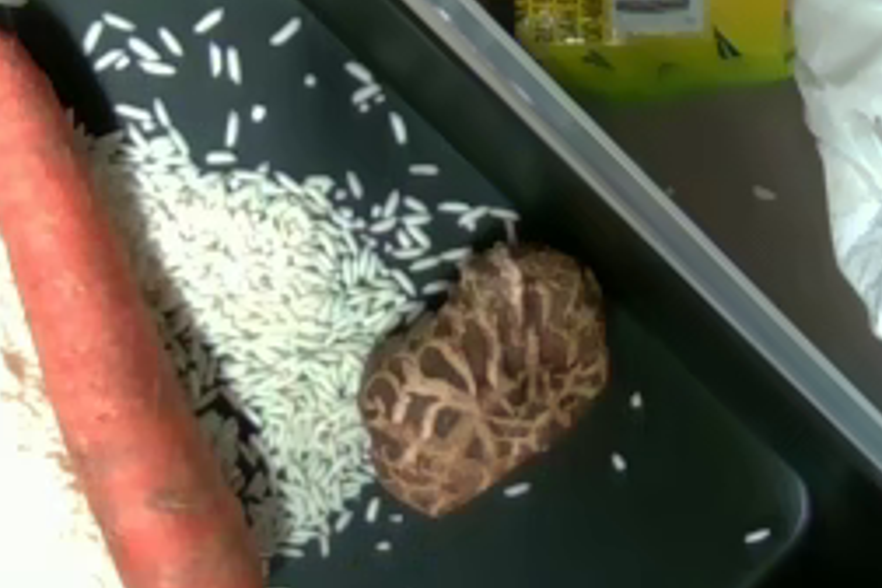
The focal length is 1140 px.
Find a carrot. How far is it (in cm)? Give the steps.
Position in the image: (162, 502)
Endpoints: (40, 361), (149, 313)
Apparent size = √((149 − 40)² + (361 − 313)²) = 119 px
Actual size ≈ 2.3 cm
Distance = focal length × actual size / apparent size = 1140 × 2.3 / 119 = 22.0 cm
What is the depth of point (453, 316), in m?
0.239
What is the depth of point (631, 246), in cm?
23.8
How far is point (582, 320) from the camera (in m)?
0.242
